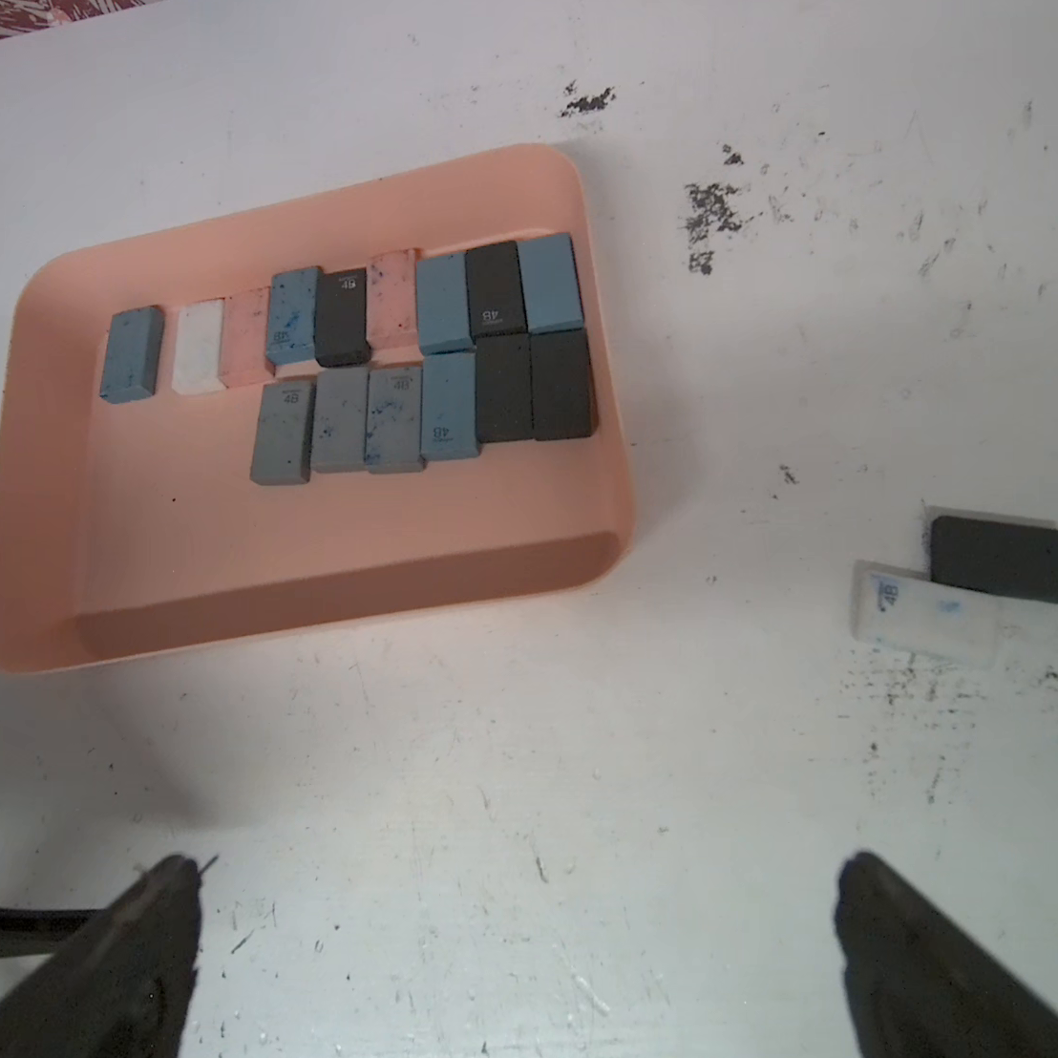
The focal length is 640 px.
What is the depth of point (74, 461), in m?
0.320
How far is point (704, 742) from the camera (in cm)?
24.5
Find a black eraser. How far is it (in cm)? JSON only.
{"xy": [998, 559], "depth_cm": 23.7}
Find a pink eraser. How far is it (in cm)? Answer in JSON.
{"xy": [393, 268], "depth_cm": 31.2}
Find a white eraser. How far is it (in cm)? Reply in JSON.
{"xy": [928, 618], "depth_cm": 23.5}
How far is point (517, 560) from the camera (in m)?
0.273
